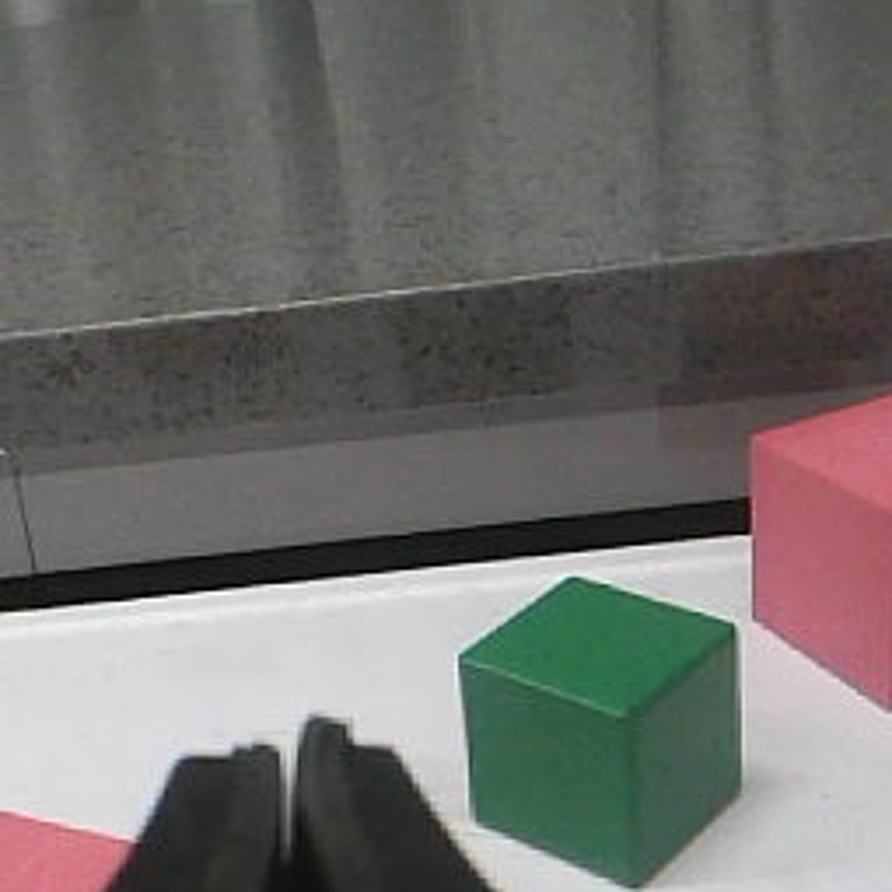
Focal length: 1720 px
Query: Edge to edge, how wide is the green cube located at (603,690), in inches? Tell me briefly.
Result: To grasp the green cube located at (603,690), the gripper must open about 2.5 in.
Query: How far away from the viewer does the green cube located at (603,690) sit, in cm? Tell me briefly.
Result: The green cube located at (603,690) has a depth from the camera of 39.1 cm.
